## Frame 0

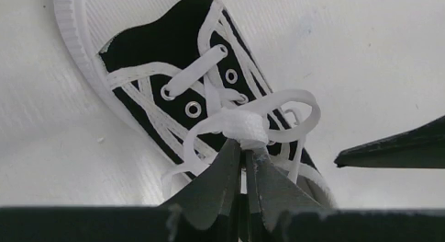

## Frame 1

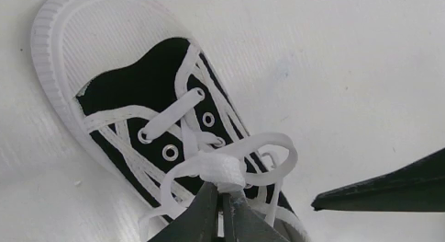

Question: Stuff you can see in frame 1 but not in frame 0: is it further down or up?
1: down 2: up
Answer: 2

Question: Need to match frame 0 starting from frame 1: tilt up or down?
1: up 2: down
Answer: 2

